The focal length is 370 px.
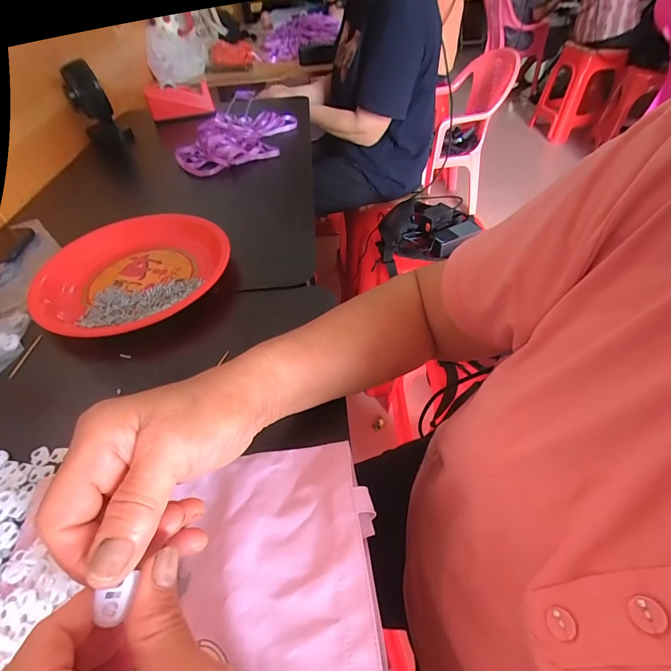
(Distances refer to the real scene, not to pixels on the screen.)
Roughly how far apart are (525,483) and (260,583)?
6.64 inches

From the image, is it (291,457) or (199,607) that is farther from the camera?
(291,457)

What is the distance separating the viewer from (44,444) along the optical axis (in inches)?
12.70

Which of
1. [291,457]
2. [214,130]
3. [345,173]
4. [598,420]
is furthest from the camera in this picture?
[345,173]

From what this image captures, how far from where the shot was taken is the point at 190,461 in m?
0.184

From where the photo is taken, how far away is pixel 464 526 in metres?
0.246

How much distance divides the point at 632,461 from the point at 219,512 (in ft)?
0.802

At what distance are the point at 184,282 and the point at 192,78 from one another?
1141mm

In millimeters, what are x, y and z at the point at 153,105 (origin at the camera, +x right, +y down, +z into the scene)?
(-422, -534, 863)

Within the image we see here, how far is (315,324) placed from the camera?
299mm

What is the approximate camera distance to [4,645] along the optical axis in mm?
226

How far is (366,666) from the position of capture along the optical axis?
199mm

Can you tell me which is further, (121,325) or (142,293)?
(142,293)

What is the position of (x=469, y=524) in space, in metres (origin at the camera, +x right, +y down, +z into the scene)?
(0.086, 0.121, 0.238)

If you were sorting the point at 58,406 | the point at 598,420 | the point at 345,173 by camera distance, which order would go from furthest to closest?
the point at 345,173
the point at 58,406
the point at 598,420

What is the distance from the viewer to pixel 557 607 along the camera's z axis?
0.591 feet

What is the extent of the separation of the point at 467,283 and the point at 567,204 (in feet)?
0.283

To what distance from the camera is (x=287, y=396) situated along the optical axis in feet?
0.845

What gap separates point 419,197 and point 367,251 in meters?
0.213

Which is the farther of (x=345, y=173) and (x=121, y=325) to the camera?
(x=345, y=173)

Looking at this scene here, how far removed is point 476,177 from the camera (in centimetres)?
196.0

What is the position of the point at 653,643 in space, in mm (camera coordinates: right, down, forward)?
(129, 125, 151)

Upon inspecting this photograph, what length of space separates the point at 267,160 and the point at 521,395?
649 millimetres
